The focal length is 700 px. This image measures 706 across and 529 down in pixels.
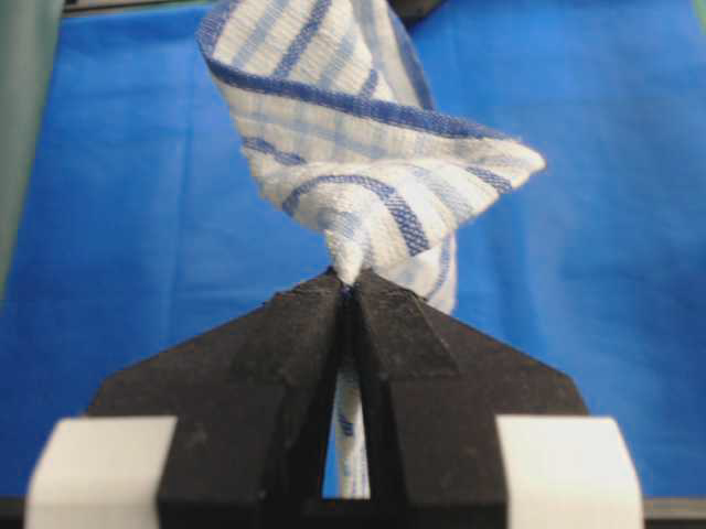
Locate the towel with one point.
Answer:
(365, 165)

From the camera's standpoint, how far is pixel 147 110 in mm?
742

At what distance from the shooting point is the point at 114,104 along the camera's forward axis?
2.466 feet

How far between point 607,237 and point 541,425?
56.6cm

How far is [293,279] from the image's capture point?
2.019ft

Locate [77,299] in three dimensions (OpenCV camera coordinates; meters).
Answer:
(-0.234, 0.036, 0.625)

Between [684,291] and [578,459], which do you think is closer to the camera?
[578,459]

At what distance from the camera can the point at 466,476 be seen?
86mm

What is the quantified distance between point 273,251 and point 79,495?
0.559 meters

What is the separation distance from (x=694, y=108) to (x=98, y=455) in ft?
2.388

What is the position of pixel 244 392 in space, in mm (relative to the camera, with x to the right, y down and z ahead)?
(-13, 17, 92)

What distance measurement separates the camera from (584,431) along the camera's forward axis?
8.6 centimetres

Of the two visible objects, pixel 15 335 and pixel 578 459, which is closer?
pixel 578 459

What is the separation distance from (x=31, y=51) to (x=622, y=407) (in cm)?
65.9

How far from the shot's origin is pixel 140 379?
0.095 m

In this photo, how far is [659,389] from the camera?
21.17 inches

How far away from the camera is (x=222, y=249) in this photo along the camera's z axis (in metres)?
0.640

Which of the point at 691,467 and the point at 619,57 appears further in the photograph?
the point at 619,57
